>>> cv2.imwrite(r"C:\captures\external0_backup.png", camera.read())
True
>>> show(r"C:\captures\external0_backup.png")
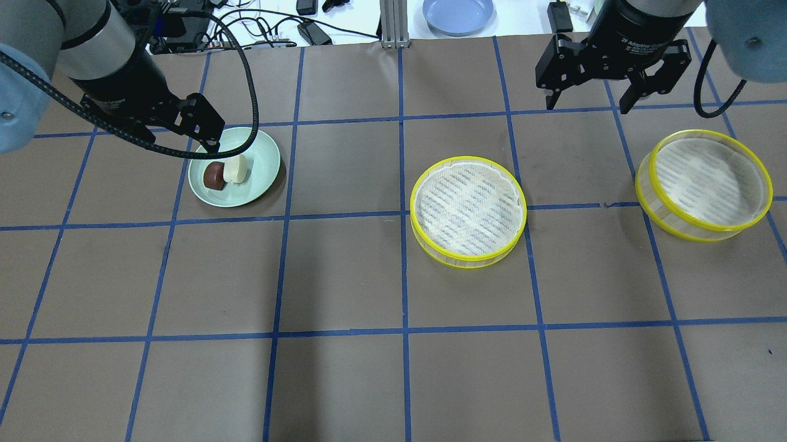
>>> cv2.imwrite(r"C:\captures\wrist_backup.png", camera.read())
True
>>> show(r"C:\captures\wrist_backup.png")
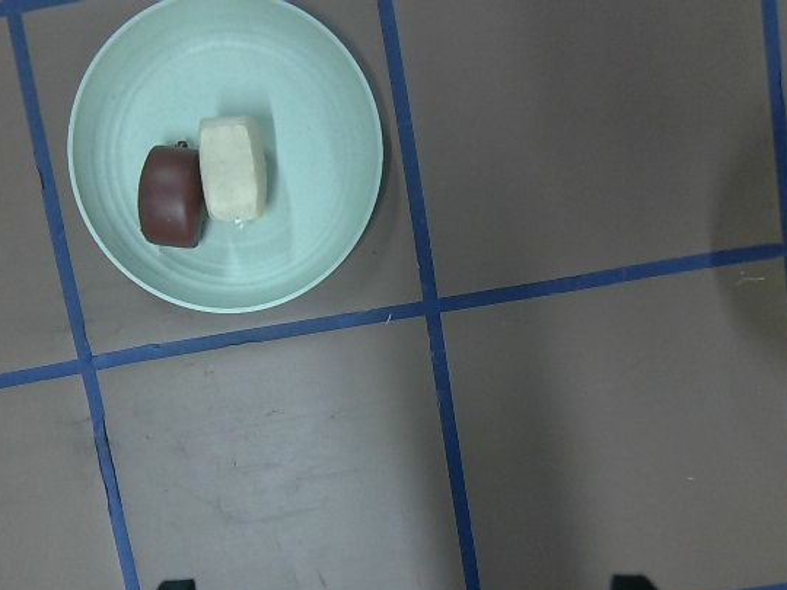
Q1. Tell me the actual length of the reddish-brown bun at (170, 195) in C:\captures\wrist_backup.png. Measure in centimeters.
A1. around 6.2cm

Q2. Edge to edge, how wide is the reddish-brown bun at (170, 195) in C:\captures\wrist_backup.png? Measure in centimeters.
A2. around 3.8cm

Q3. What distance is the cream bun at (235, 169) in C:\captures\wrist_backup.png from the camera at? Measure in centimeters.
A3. around 40.6cm

